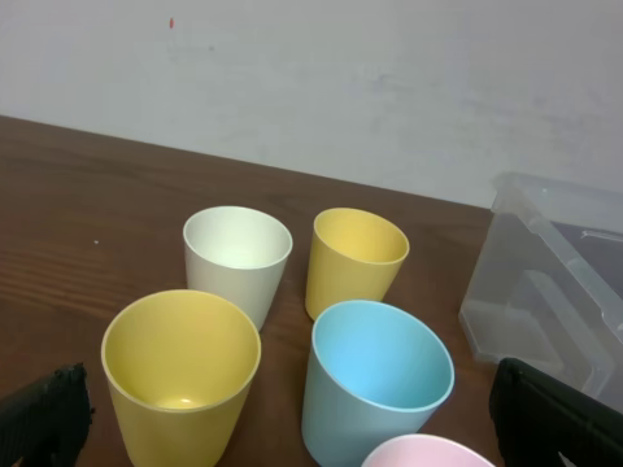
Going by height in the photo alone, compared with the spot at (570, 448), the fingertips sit higher.
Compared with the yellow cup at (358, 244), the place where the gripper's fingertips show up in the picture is lower.
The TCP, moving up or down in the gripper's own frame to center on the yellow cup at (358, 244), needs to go 9.3 cm down.
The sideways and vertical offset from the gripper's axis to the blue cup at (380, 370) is 6.4 cm to the right and 12.6 cm down.
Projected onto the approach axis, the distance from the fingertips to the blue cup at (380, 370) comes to 13.4 cm.
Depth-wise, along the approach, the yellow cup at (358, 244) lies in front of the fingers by 24.8 cm.
